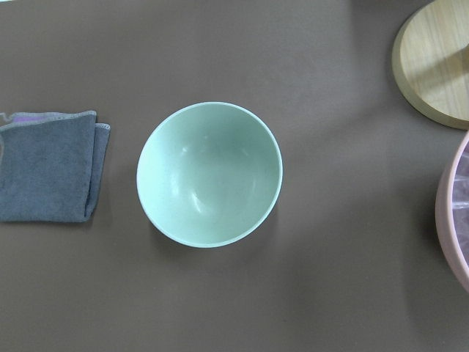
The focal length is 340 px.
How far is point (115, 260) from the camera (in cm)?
36.0
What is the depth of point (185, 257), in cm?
34.9
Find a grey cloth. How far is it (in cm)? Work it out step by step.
Location: (47, 166)
Edges: (55, 112), (55, 221)
Size in the image = 221 - 112 = 109 px
Actual size ≈ 12.9 cm
Depth = focal length * actual size / size in the image = 340 * 12.9 / 109 = 40.2 cm
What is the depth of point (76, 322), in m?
0.35
